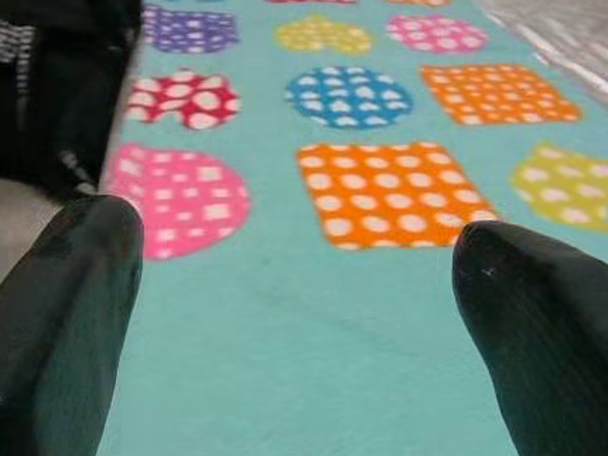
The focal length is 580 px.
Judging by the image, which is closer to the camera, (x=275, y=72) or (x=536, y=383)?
(x=536, y=383)

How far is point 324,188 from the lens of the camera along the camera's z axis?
45.9cm

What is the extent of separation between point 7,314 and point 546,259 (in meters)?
0.07

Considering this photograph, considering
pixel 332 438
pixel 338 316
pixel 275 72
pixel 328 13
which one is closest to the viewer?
pixel 332 438

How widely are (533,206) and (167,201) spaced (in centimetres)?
28.3

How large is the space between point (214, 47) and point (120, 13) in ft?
1.26

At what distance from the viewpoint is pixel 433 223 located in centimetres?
43.6

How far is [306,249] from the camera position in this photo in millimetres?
400

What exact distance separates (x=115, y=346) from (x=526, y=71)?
68.1cm

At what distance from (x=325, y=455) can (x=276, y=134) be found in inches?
12.13

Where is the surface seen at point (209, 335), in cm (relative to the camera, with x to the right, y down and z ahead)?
(-5.5, 6.2, 33.4)

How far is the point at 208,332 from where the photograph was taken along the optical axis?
0.34 metres

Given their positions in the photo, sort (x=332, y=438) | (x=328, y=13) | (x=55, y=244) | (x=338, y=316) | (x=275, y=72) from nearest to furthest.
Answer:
(x=55, y=244) < (x=332, y=438) < (x=338, y=316) < (x=275, y=72) < (x=328, y=13)

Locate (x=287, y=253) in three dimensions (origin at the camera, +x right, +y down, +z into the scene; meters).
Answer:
(-0.012, 0.017, 0.396)

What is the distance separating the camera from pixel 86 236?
3.18 inches

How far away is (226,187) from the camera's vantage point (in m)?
0.45

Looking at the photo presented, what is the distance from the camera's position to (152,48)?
2.097ft

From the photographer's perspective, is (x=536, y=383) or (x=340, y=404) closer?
(x=536, y=383)

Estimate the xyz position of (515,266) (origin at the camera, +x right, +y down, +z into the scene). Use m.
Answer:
(0.030, 0.005, 0.084)

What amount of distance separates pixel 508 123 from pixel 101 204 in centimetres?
53.7

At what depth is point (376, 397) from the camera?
31.1 centimetres

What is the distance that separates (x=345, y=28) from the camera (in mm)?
737
